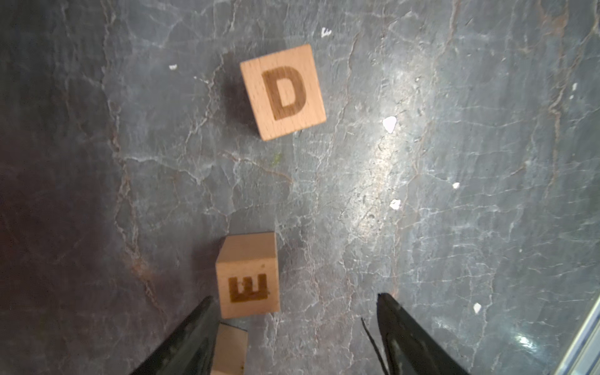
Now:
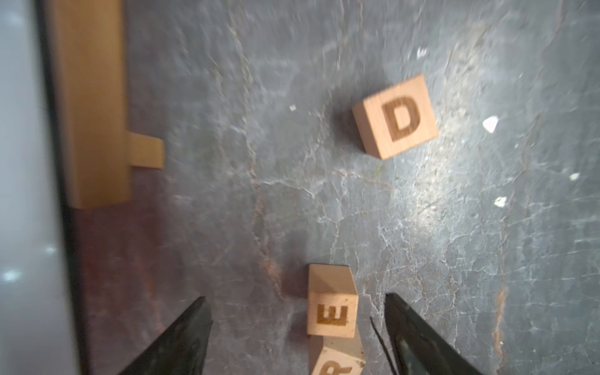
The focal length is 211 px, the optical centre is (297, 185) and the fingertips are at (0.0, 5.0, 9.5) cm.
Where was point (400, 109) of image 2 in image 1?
[284, 82]
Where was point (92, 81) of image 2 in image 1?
out of view
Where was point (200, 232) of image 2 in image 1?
[33, 217]
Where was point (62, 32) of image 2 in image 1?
out of view
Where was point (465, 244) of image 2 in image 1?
[362, 246]
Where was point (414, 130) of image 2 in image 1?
[299, 110]
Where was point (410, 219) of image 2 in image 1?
[309, 217]
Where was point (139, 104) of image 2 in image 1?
out of view
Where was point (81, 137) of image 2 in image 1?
out of view
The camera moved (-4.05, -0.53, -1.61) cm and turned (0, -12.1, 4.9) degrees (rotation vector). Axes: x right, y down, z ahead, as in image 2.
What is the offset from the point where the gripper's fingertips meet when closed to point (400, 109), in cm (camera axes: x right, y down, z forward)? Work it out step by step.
In image 1: (284, 82)
Lens distortion: small
With the camera's turn undone = (284, 82) rotated by (0, 12.1, -4.9) degrees = (320, 81)
Shift in x = 320 - 400 = -80 px
Pixels from centre = 320 - 297 = 23 px
Depth = (focal length * move right - pixels from centre * move ahead) / shift = (211 * (-4.05) - 23 * (-1.61)) / (-80) = (-854.55 - (-37.03)) / (-80) = -817.52 / (-80) = 10.2 cm
Right of the camera ≈ 5.0 cm
Down from the camera ≈ -3.5 cm
From the fingertips = (right, down, depth) - fingertips = (5.0, -3.5, 10.2) - (0.0, 5.0, 9.5) = (5.0, -8.5, 0.7) cm
Between the fingers? no
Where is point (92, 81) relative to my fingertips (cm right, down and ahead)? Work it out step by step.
In image 1: out of view, so can't triangulate
Depth ≈ 8.4 cm
Right of the camera ≈ -8.2 cm
Down from the camera ≈ -3.9 cm
From the fingertips = (right, down, depth) - fingertips = (-8.2, -3.9, 8.4) - (0.0, 5.0, 9.5) = (-8.2, -8.9, -1.1) cm
Between the fingers? no
